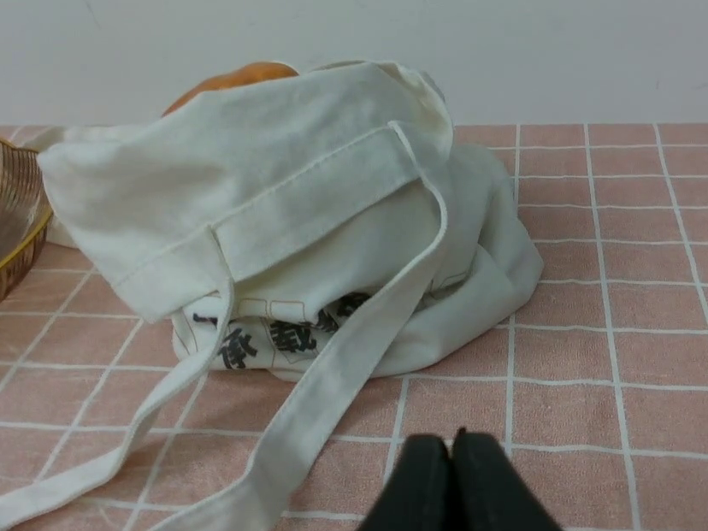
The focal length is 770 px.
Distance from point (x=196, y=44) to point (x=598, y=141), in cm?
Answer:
Straight line: 27.8 cm.
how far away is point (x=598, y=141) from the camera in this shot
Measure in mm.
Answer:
Depth: 500 mm.
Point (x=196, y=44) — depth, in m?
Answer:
Roughly 0.540 m from the viewpoint.
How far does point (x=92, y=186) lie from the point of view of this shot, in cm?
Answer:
The camera is 31.6 cm from point (x=92, y=186).
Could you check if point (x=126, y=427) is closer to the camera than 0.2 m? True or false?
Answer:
false
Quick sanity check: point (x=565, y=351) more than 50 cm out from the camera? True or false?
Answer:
false
